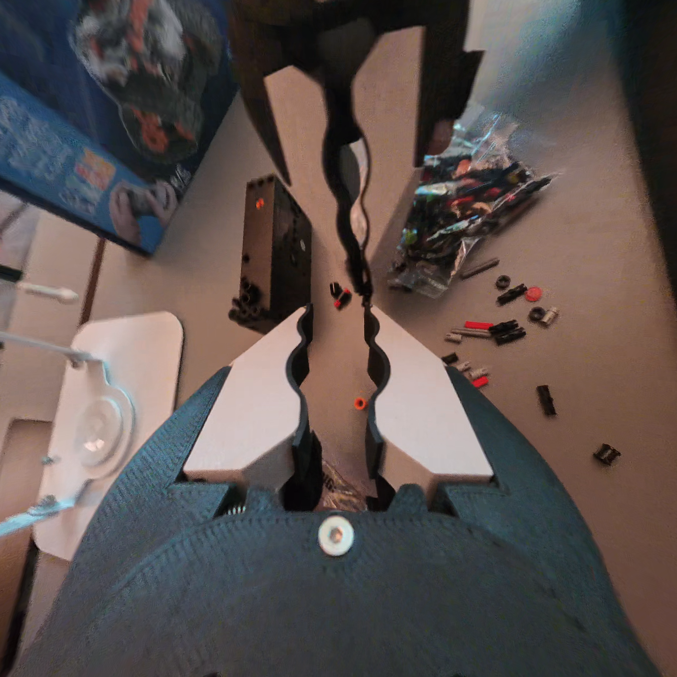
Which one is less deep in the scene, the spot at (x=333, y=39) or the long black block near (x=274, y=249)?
spot at (x=333, y=39)
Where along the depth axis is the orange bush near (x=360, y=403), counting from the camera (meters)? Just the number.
0.195
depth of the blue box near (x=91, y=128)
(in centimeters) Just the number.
22.8
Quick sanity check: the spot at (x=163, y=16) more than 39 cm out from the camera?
No.
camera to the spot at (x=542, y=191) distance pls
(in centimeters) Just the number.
18.3
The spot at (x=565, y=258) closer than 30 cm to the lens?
Yes.
